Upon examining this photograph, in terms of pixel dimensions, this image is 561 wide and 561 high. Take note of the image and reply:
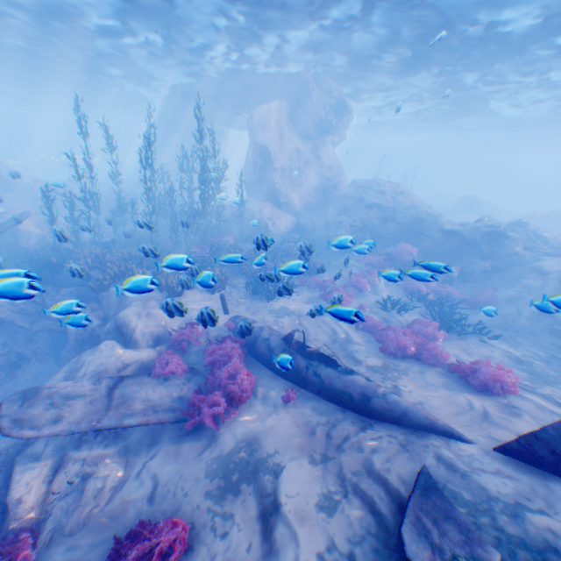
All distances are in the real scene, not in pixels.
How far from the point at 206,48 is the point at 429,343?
71.5ft

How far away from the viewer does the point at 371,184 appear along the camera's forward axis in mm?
21984

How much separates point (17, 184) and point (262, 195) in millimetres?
20871

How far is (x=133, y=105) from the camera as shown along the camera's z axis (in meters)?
40.8

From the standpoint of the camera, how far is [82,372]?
817cm

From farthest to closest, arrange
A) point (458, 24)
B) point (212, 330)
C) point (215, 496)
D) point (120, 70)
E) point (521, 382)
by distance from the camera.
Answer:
point (120, 70) → point (458, 24) → point (212, 330) → point (521, 382) → point (215, 496)

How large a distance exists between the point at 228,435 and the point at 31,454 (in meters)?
4.29

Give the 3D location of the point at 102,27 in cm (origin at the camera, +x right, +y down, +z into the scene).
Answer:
(-1053, -1493, 1656)

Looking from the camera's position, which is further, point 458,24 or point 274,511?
point 458,24

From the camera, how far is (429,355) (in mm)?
8820

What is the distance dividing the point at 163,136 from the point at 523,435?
136 ft

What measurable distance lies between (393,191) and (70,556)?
2365cm

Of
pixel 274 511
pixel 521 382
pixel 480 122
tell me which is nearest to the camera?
pixel 274 511

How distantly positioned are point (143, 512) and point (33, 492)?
8.05 feet

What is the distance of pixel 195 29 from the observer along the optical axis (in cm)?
1582

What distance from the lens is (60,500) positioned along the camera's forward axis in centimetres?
545

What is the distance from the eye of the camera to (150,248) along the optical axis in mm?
8289

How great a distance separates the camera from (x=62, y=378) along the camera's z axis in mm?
8375

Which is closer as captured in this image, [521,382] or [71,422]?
[71,422]

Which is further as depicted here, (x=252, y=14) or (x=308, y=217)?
(x=308, y=217)

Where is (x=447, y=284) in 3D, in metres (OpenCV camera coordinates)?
(9.39, 0.22, 15.78)

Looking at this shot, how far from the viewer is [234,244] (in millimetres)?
16469

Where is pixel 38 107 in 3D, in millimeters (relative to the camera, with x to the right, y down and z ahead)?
(-43473, -31052, 50312)
